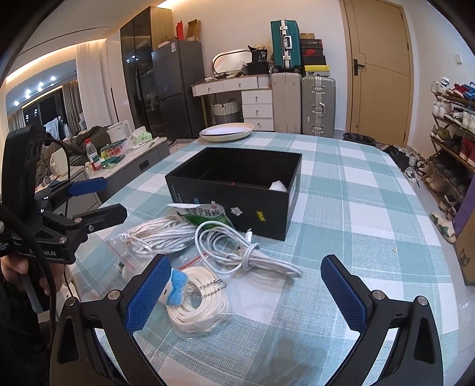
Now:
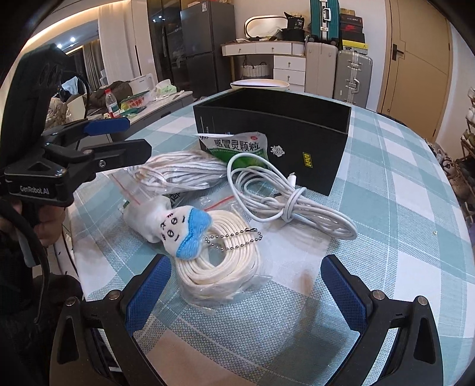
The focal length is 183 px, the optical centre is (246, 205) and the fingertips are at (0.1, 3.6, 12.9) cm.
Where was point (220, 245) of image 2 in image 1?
[197, 293]
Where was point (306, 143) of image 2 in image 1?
[257, 204]
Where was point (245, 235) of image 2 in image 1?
[214, 285]
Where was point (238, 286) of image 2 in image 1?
[214, 322]
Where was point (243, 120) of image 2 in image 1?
[206, 189]
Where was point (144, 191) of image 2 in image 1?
[135, 258]
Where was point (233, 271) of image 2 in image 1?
[208, 311]
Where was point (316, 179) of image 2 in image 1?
[272, 229]
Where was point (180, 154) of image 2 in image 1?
[159, 221]
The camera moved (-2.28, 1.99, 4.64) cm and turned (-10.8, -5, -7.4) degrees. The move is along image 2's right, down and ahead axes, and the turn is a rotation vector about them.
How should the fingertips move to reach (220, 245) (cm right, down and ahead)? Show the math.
Match in image 1: (197, 293)
Lens distortion: too large to triangulate
Depth ≈ 14.2 cm
Right of the camera = (x - centre x) × depth / focal length = (220 - 246) × 14.2 / 183 = -2.0 cm
Down from the camera = (y - centre y) × depth / focal length = (245 - 205) × 14.2 / 183 = 3.1 cm
From the fingertips = (right, down, depth) - fingertips = (-2.0, 3.1, 14.2) - (0.1, 3.6, 12.9) = (-2.1, -0.5, 1.3) cm
Would the fingertips close on that exact spot? maybe
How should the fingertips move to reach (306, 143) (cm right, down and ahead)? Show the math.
Match in image 1: (257, 204)
Lens distortion: too large to triangulate
Depth ≈ 15.8 cm
Right of the camera ≈ 5.6 cm
Down from the camera ≈ -5.8 cm
From the fingertips = (right, down, depth) - fingertips = (5.6, -5.8, 15.8) - (0.1, 3.6, 12.9) = (5.5, -9.4, 2.9) cm
Would the fingertips close on that exact spot? no
